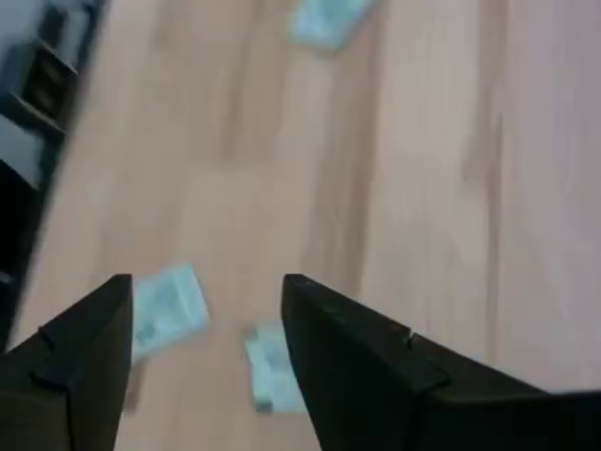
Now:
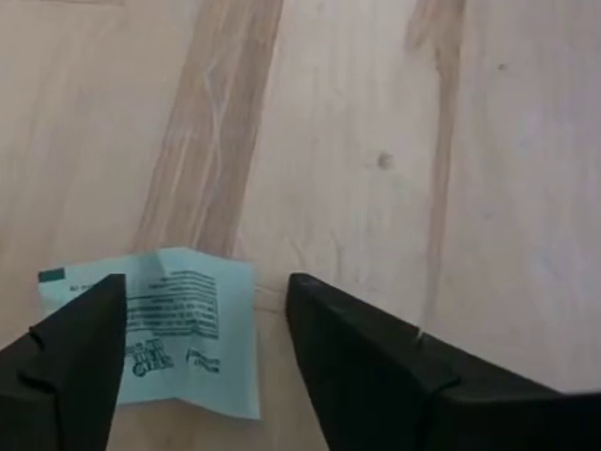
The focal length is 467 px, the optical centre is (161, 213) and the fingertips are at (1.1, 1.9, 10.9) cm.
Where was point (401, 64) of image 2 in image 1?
[460, 188]
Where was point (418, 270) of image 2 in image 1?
[481, 315]
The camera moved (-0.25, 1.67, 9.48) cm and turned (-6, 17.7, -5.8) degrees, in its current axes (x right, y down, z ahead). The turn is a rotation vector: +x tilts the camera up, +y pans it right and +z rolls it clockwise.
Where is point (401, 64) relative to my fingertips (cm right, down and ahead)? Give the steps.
Same point in image 1: (460, 188)
Lens distortion: small
Corrected for the turn = (460, 188) rotated by (6, -17.7, 5.8) degrees = (290, 165)
Shift in x = 290 − 401 = -111 px
Pixels from centre = 290 − 161 = 129 px
Depth = (focal length × move right − pixels from centre × move ahead) ÷ shift = (467 × (-0.25) − 129 × 9.48) ÷ (-111) = (-116.75 − 1222.92) ÷ (-111) = -1339.67 ÷ (-111) = 12.1 cm
Right of the camera = (x − centre x) × depth ÷ focal length = (401 − 161) × 12.1 ÷ 467 = 6.2 cm
Down from the camera = (y − centre y) × depth ÷ focal length = (64 − 213) × 12.1 ÷ 467 = -3.9 cm
Offset = (right, down, depth) − fingertips = (6.2, -3.9, 12.1) − (1.1, 1.9, 10.9) = (5.1, -5.8, 1.2) cm
If I closed now, would that point be between the fingertips? no
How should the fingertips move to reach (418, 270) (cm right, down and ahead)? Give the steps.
Same point in image 1: (481, 315)
Lens distortion: small
Corrected for the turn = (481, 315) rotated by (6, -17.7, 5.8) degrees = (290, 274)
Shift in x = 290 − 418 = -128 px
Pixels from centre = 290 − 161 = 129 px
Depth = (focal length × move right − pixels from centre × move ahead) ÷ shift = (467 × (-0.25) − 129 × 9.48) ÷ (-128) = (-116.75 − 1222.92) ÷ (-128) = -1339.67 ÷ (-128) = 10.5 cm
Right of the camera = (x − centre x) × depth ÷ focal length = (418 − 161) × 10.5 ÷ 467 = 5.8 cm
Down from the camera = (y − centre y) × depth ÷ focal length = (270 − 213) × 10.5 ÷ 467 = 1.3 cm
Offset = (right, down, depth) − fingertips = (5.8, 1.3, 10.5) − (1.1, 1.9, 10.9) = (4.7, -0.6, -0.4) cm
If I closed now, would that point be between the fingertips? maybe
